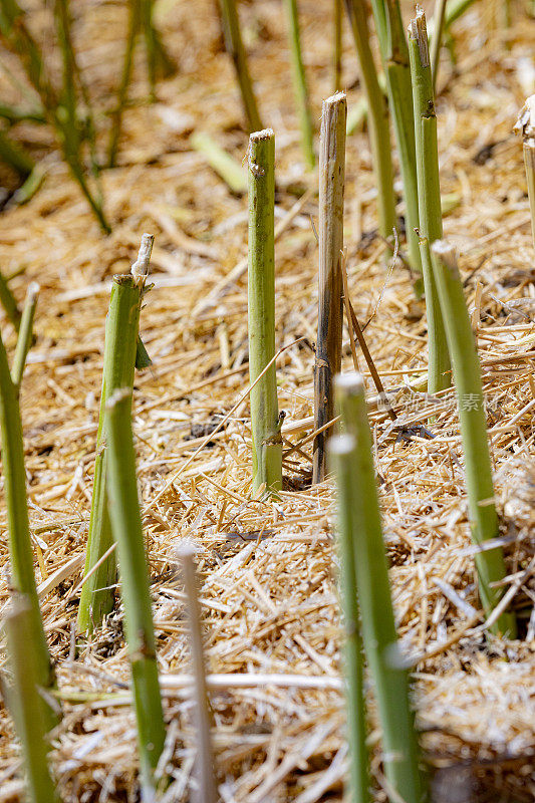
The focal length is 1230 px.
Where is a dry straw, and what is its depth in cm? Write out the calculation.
Location: (328, 267)
Endpoints: (319, 481), (337, 92)
Size in pixels = √((337 − 319)² + (481 − 92)²) = 389 px
Physical size ≈ 19.0 cm
Depth = focal length × physical size / size in pixels = 1230 × 19.0 / 389 = 60.1 cm
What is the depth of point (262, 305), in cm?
60.4
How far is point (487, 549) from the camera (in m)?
0.520
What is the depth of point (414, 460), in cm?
62.3
